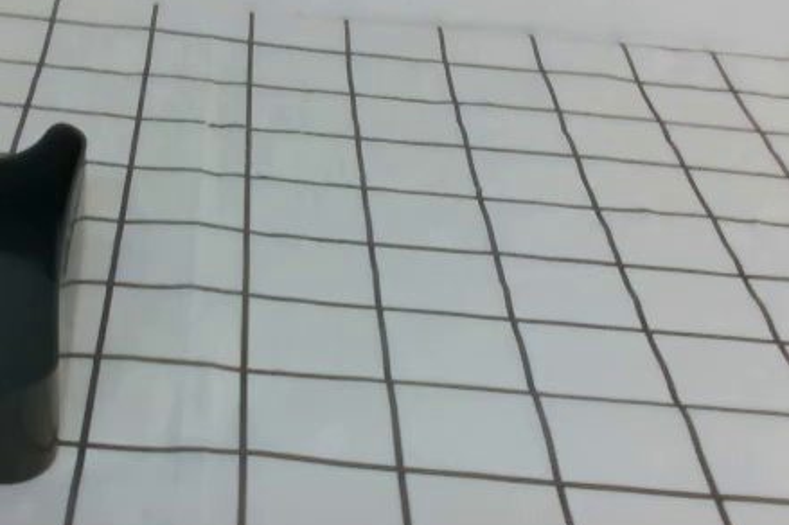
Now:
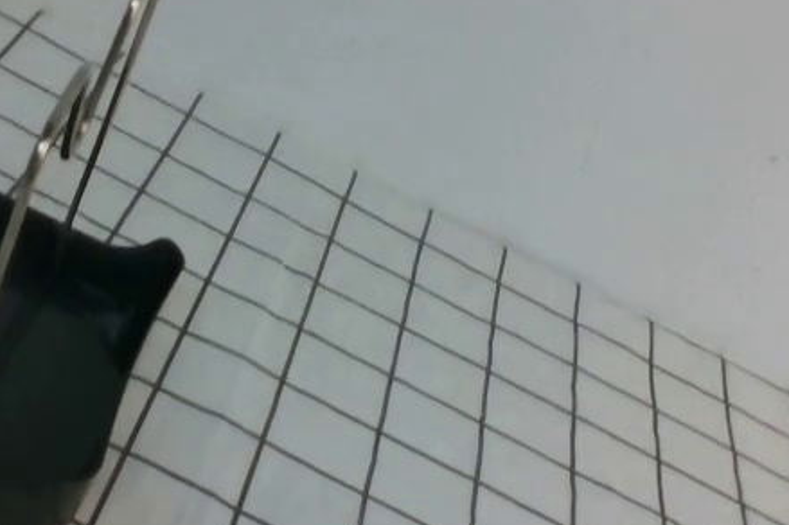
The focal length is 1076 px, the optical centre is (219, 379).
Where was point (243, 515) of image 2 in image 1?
[251, 372]
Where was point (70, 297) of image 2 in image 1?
out of view
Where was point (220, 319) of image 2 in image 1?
[156, 197]
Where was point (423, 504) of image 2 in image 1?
[446, 295]
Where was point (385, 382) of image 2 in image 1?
[359, 195]
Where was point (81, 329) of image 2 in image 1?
[7, 256]
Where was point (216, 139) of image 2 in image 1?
[90, 32]
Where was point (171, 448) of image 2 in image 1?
[147, 336]
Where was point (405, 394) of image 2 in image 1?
[385, 199]
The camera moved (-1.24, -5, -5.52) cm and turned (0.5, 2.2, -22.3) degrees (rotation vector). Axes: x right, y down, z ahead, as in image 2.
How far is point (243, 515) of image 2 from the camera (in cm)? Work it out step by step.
Match in image 1: (251, 372)
Lens distortion: small
With the camera's turn undone = (251, 372) rotated by (-0.5, -2.2, 22.3) degrees = (209, 386)
Disparity in y = 386 − 515 = -129 px
Pixels from centre = 386 − 379 = 7 px
Depth = (focal length × move down − pixels from centre × move ahead) ÷ disparity = (1076 × (-5) − 7 × (-5.52)) ÷ (-129) = (-5380 − (-38.64)) ÷ (-129) = -5341.36 ÷ (-129) = 41.4 cm
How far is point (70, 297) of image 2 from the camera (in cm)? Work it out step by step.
Match in image 1: out of view, so can't triangulate
Depth by eye ≈ 45.5 cm
